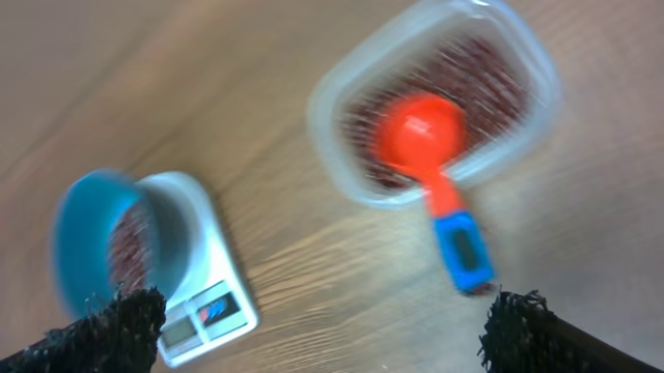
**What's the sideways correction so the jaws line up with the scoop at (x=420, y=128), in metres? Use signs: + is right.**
0.070

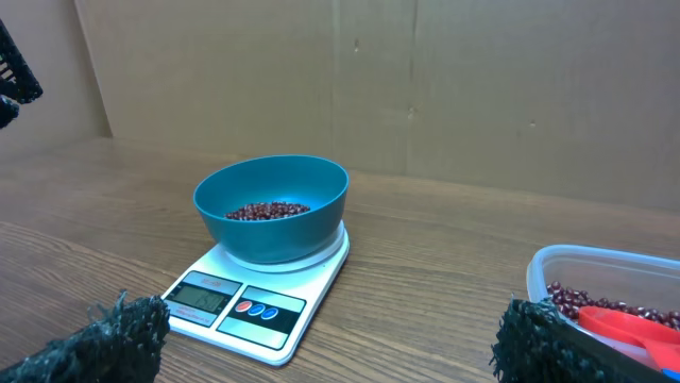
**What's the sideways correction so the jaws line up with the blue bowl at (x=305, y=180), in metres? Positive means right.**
-0.044

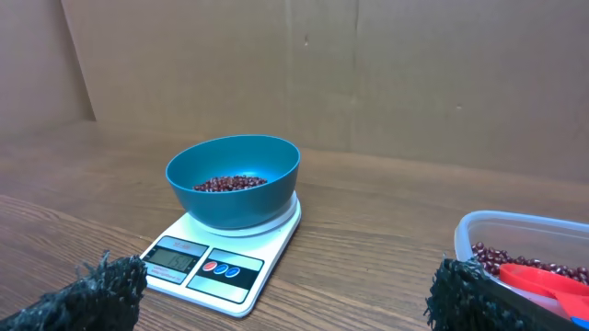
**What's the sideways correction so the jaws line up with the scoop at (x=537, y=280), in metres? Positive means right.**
0.194

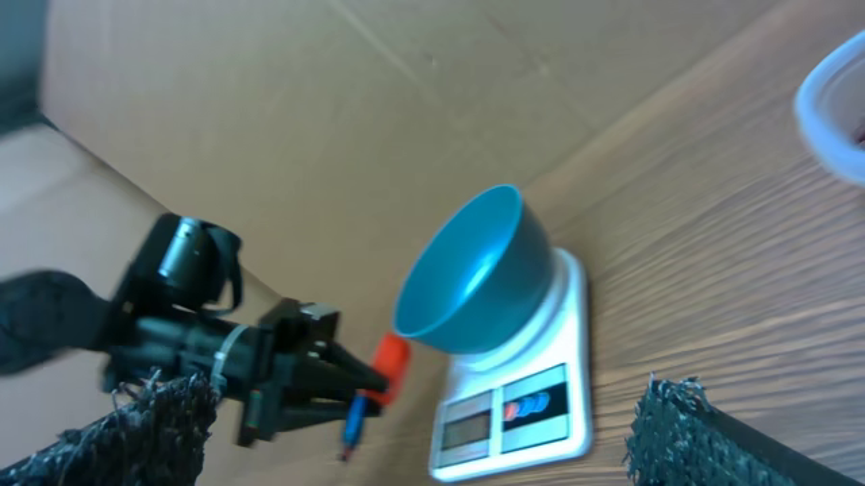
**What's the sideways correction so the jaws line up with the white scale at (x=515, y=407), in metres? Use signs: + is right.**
0.065

